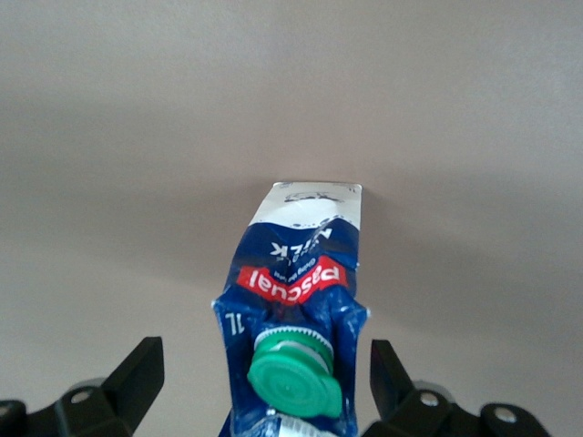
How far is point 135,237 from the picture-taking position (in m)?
0.333

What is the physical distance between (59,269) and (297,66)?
1.016 ft

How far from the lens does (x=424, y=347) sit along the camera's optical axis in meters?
0.330

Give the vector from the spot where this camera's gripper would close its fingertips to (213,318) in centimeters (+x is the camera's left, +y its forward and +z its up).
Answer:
(6.9, 18.8, -3.9)

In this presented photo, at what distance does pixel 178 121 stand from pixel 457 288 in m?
0.276

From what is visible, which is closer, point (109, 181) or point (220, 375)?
point (109, 181)

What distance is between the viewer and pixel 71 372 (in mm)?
407

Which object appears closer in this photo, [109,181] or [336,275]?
[336,275]

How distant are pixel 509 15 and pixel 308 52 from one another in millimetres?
137

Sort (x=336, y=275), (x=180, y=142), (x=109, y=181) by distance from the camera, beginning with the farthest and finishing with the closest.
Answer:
(x=109, y=181) > (x=180, y=142) > (x=336, y=275)

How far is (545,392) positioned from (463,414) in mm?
308

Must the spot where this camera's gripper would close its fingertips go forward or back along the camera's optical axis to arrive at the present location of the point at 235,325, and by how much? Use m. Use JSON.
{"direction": "back", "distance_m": 0.034}

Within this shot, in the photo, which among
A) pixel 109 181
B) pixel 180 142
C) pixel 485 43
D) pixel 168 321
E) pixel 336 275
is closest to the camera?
pixel 336 275

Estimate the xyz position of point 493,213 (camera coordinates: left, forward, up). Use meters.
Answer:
(-0.159, 0.279, 0.005)

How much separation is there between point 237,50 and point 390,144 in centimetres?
13.7

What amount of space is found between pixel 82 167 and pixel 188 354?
21.4 cm

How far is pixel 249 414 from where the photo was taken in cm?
13.3

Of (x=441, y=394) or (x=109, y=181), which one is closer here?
(x=441, y=394)

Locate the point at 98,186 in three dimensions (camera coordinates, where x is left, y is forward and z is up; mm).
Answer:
(178, 320, 31)

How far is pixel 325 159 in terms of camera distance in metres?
0.284

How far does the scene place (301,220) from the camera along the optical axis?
0.646 ft

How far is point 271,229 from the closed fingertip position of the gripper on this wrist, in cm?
5.9

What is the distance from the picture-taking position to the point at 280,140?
0.284m

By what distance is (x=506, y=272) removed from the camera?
0.966 feet

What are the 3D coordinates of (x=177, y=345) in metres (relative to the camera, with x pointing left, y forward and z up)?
(0.123, 0.371, -0.133)

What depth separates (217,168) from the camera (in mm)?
299

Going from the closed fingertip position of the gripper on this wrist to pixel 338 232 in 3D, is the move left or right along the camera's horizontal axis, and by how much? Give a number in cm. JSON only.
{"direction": "right", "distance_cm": 3.3}
